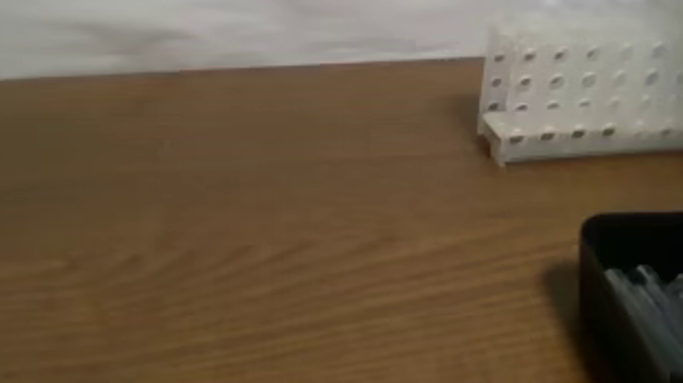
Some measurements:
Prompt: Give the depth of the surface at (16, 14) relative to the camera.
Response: 57.6 centimetres

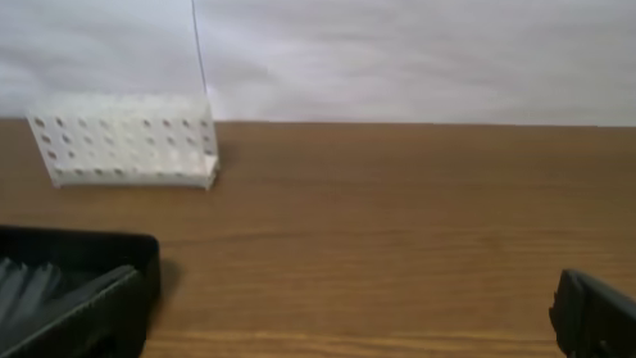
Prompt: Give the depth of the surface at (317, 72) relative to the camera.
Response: 60.6 centimetres

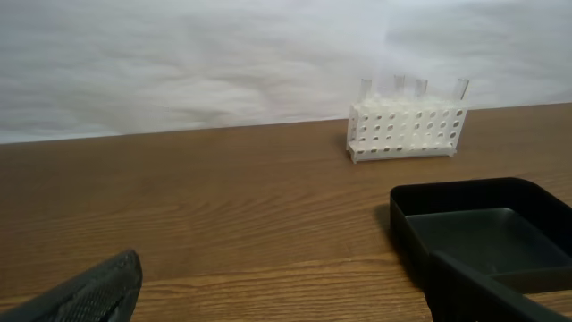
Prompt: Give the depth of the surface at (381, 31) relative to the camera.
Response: 56.9 centimetres

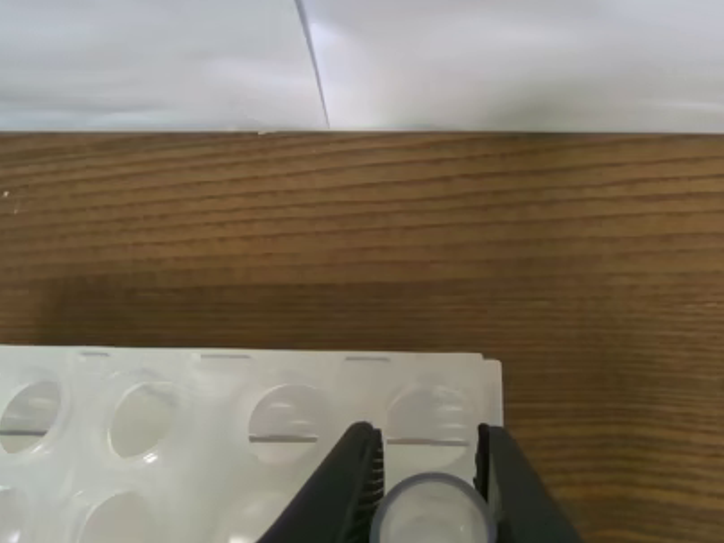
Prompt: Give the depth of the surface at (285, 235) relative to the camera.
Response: 26.1 centimetres

